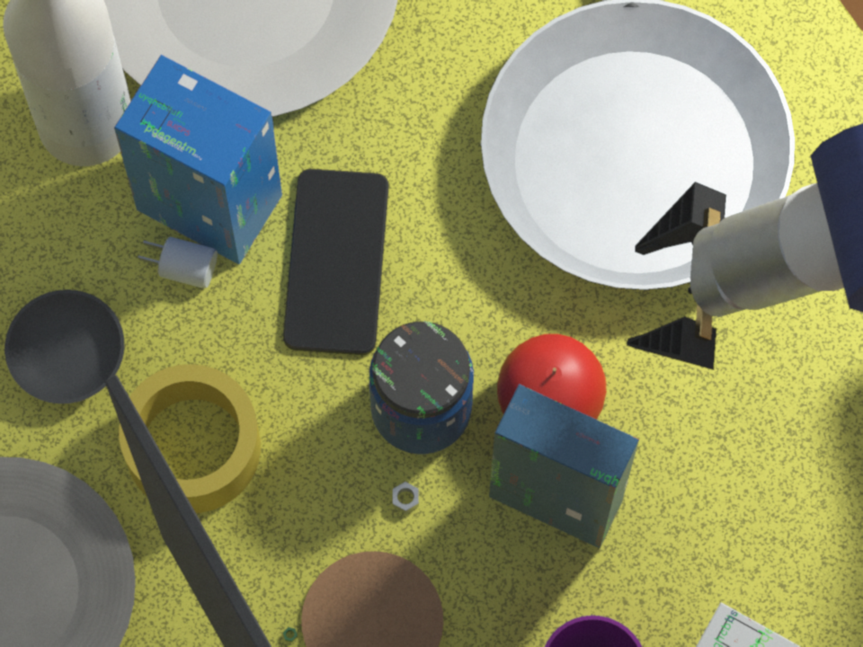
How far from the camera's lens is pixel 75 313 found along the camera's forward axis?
2.102m

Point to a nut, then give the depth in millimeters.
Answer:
[409,489], 2058 millimeters

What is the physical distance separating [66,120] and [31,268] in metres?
0.130

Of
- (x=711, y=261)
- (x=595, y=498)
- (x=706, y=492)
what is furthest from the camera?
(x=706, y=492)

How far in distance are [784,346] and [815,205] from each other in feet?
1.331

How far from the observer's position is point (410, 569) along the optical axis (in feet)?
6.702

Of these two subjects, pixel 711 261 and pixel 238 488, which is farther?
pixel 238 488

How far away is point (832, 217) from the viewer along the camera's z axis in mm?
1686

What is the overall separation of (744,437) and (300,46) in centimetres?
46.7

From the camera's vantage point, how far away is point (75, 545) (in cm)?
204.5

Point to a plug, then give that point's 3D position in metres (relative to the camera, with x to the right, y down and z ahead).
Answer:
[184, 261], at (-0.188, -0.047, 2.093)

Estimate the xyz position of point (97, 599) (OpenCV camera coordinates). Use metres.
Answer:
(-0.246, 0.204, 2.028)

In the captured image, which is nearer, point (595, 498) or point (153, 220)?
point (595, 498)

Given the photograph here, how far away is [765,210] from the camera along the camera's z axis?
175.5 centimetres

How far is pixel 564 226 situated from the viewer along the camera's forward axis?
2.129m

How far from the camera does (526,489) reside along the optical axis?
1.995 metres

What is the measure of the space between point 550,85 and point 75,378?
1.435 ft

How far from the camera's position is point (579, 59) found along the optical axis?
2.170m

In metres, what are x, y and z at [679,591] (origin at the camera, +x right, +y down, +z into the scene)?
(0.184, 0.199, 2.042)
